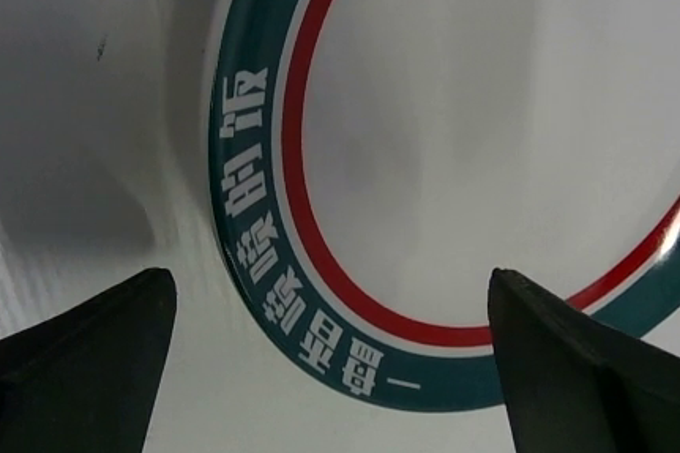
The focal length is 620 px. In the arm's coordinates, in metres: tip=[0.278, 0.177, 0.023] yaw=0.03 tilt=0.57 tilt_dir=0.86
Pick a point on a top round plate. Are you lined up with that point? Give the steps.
Top round plate: pixel (540, 52)
Where the gripper would land: (308, 254)
Offset right in the image: about 0.072 m
Offset up in the image: about 0.044 m
Image right, in the arm's axes = (cos(yaw), sin(yaw)) = (cos(0.03), sin(0.03)) = (1.000, 0.030)
Image up, in the arm's axes = (-sin(yaw), cos(yaw)) = (-0.030, 1.000)
Move = offset right * image right + offset up * image up = 0.072 * (1.000, 0.030) + 0.044 * (-0.030, 1.000) = (0.071, 0.046) m
Goal = tip + move = (0.278, 0.177) + (0.071, 0.046) = (0.349, 0.223) m
Distance to move = sqrt(0.071^2 + 0.046^2) = 0.085 m
Lined up (within 0.02 m)? 0.085 >= 0.02, so no
